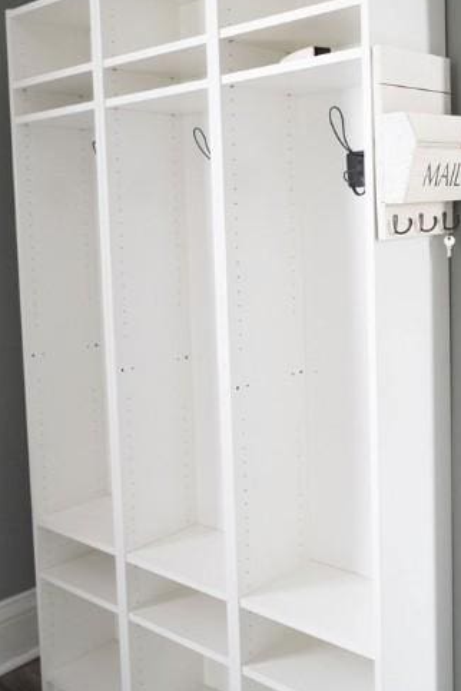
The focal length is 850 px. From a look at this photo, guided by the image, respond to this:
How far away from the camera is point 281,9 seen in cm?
219

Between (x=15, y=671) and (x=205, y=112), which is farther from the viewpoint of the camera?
(x=15, y=671)

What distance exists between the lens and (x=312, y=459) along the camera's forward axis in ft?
7.75

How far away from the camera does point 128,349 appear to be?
8.06 feet

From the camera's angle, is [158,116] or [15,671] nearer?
[158,116]

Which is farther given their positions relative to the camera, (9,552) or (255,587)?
(9,552)

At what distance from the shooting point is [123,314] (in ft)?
8.01

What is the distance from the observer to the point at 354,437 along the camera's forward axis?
226 centimetres

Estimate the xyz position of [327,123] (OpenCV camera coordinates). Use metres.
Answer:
(0.25, -0.58, 2.18)

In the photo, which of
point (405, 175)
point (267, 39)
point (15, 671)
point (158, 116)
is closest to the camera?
point (405, 175)

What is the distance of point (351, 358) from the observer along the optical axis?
2231 mm

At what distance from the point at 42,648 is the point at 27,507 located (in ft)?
1.81

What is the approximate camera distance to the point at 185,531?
8.66 ft

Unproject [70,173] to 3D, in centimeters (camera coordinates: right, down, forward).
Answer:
(-53, -57, 279)

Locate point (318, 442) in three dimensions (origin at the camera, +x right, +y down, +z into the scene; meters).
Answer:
(0.24, 0.27, 2.34)

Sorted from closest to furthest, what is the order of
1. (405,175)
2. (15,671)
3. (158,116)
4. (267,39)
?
(405,175)
(267,39)
(158,116)
(15,671)

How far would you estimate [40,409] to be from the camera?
277 cm

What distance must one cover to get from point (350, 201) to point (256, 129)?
0.99 feet

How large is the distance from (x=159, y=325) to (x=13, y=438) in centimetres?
93

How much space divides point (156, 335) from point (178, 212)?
381mm

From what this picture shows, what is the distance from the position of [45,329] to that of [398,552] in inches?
54.9

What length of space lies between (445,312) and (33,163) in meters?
1.42

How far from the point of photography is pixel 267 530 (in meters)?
2.26
